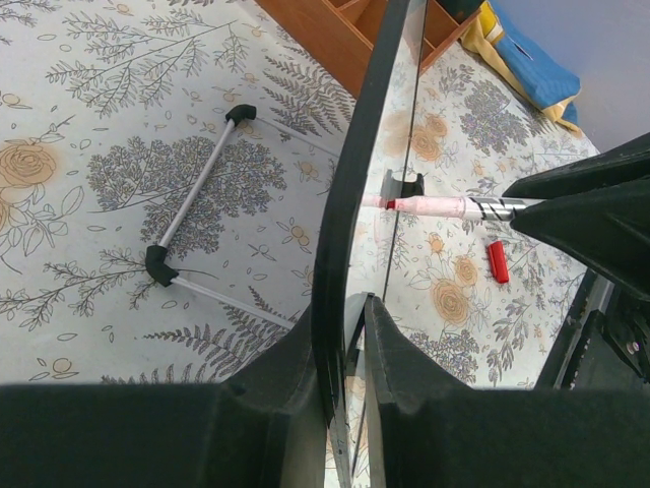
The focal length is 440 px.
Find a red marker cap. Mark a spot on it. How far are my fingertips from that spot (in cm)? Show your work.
Where the fingertips would meet: pixel (347, 304), depth ≈ 14.9 cm
Red marker cap: pixel (498, 261), depth ≈ 41.5 cm
Forward = object depth - fingertip depth = 41.5 - 14.9 = 26.6 cm
Right of the fingertips ≈ 13.9 cm
Down from the fingertips ≈ -0.7 cm
Distance = √(forward² + right² + down²) = √(26.6² + 13.9² + (-0.7)²) = 30.0 cm
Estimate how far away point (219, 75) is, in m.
0.338
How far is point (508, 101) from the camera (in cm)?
59.2
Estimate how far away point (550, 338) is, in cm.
42.2
